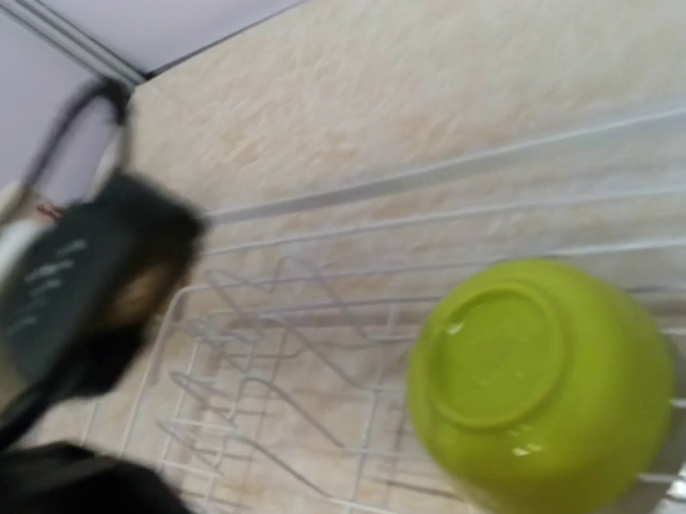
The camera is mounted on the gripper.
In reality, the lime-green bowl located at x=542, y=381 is 10 cm wide.
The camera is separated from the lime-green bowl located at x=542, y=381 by 22 cm.
